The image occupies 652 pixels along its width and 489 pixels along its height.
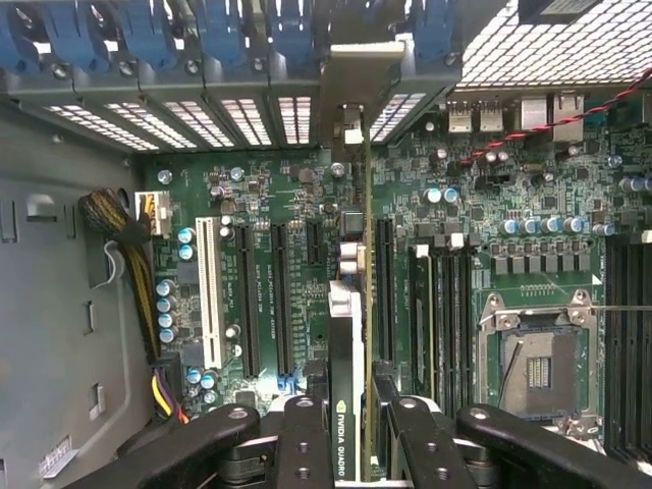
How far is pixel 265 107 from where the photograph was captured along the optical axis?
0.153 metres

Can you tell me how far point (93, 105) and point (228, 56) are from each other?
2.20 inches

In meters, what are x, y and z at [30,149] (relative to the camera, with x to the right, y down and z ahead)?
(-0.107, -0.036, 0.143)

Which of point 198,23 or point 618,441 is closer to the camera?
point 198,23

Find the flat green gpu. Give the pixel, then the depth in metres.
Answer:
(345, 406), 0.133 metres

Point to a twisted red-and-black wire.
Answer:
(562, 122)

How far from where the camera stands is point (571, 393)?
25.1 cm

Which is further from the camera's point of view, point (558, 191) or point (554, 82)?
point (558, 191)

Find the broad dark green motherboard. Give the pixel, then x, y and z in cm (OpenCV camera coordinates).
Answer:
[296, 205], at (-1.7, -2.6, 23.7)

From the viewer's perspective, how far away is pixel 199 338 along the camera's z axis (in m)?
0.238

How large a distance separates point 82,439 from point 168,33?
0.537 ft

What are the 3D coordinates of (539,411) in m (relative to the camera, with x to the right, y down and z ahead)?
(0.135, 0.102, 0.250)

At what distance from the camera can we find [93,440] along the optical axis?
0.176m

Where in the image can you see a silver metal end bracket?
[362,60]

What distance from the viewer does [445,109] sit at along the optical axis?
0.216 m

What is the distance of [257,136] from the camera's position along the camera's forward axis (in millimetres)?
200

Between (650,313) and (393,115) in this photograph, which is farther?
(650,313)

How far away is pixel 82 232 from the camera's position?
176 millimetres

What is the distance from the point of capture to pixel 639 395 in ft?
0.828

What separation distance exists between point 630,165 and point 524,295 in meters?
0.105

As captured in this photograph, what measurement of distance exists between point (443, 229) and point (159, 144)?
0.165 meters
